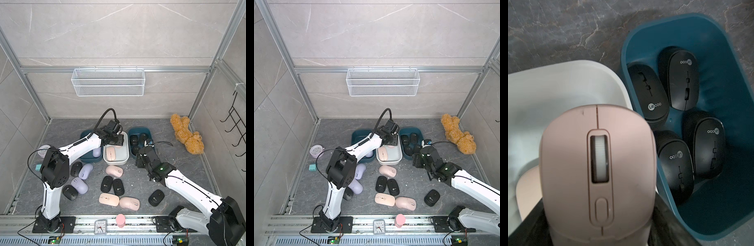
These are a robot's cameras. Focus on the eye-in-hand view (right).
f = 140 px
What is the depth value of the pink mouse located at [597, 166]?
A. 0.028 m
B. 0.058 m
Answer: B
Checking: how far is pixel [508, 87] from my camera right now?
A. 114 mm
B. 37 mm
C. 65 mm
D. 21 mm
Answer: A
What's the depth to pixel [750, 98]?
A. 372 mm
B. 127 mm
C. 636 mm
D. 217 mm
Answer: D
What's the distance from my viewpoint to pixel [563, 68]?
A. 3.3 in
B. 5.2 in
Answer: B
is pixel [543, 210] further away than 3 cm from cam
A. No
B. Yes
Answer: B
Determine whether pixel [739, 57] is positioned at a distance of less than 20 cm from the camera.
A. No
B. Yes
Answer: A
